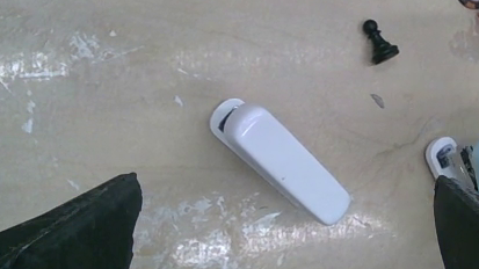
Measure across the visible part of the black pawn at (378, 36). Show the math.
Physical size ~ 3.3 cm
Edges: (374, 20), (386, 61)
Size in the image = sqrt((386 - 374)**2 + (61 - 20)**2) = 43 px
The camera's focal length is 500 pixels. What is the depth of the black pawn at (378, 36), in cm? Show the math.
Distance from the camera = focal length * physical size / size in the image = 500 * 3.3 / 43 = 38.4 cm
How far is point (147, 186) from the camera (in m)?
0.321
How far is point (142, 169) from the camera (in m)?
0.320
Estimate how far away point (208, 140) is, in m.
0.335
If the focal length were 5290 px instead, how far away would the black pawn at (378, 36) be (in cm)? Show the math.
Distance from the camera = focal length * physical size / size in the image = 5290 * 3.3 / 43 = 406.0 cm
